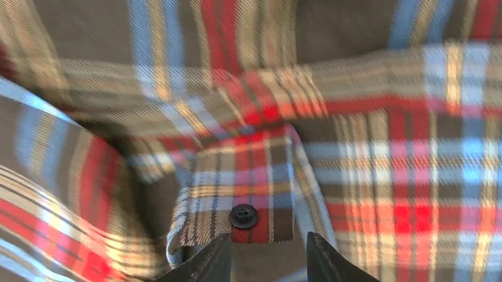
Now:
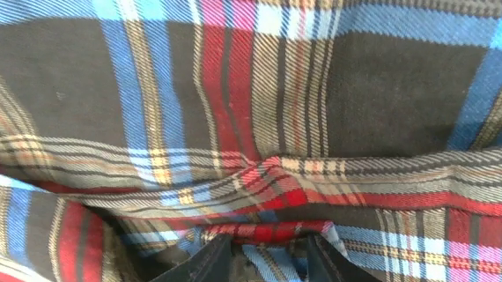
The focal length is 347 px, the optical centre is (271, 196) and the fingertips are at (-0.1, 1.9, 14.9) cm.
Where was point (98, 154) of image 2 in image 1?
[109, 76]
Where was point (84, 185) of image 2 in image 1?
[95, 106]
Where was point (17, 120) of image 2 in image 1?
[41, 44]
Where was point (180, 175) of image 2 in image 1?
[177, 92]
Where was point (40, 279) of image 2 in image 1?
[55, 203]
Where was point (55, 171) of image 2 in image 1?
[72, 93]
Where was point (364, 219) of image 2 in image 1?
[324, 124]
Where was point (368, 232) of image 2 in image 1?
[328, 141]
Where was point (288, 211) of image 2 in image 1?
[265, 121]
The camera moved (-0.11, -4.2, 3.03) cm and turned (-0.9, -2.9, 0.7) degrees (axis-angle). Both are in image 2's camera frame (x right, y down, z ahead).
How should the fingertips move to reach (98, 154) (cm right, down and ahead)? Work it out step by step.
In image 1: (109, 76)
Lens distortion: small
Without the rotation = (109, 76) rotated by (0.9, 2.9, -0.7) degrees = (128, 74)
Parallax in y = 74 − 154 = -80 px
Pixels from centre = 74 − 196 = -122 px
Depth = (focal length × move down − pixels from centre × move ahead) ÷ parallax = (347 × (-4.2) − (-122) × 3.03) ÷ (-80) = (-1457.4 − (-369.66)) ÷ (-80) = -1087.74 ÷ (-80) = 13.6 cm
Right of the camera = (x − centre x) × depth ÷ focal length = (98 − 271) × 13.6 ÷ 347 = -6.8 cm
Down from the camera = (y − centre y) × depth ÷ focal length = (154 − 196) × 13.6 ÷ 347 = -1.6 cm
From the fingertips = (right, down, depth) − fingertips = (-6.8, -1.6, 13.6) − (-0.1, 1.9, 14.9) = (-6.7, -3.5, -1.3) cm
Would the fingertips close on that exact spot? no
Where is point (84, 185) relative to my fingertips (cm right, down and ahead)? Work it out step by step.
In image 1: (95, 106)
Lens distortion: small
Without the rotation = (95, 106) rotated by (0.9, 2.9, -0.7) degrees = (115, 104)
Parallax in y = 104 − 185 = -81 px
Pixels from centre = 104 − 196 = -92 px
Depth = (focal length × move down − pixels from centre × move ahead) ÷ parallax = (347 × (-4.2) − (-92) × 3.03) ÷ (-81) = (-1457.4 − (-278.76)) ÷ (-81) = -1178.64 ÷ (-81) = 14.6 cm
Right of the camera = (x − centre x) × depth ÷ focal length = (84 − 271) × 14.6 ÷ 347 = -7.9 cm
Down from the camera = (y − centre y) × depth ÷ focal length = (185 − 196) × 14.6 ÷ 347 = -0.5 cm
From the fingertips = (right, down, depth) − fingertips = (-7.9, -0.5, 14.6) − (-0.1, 1.9, 14.9) = (-7.8, -2.4, -0.3) cm
Would the fingertips close on that exact spot? no
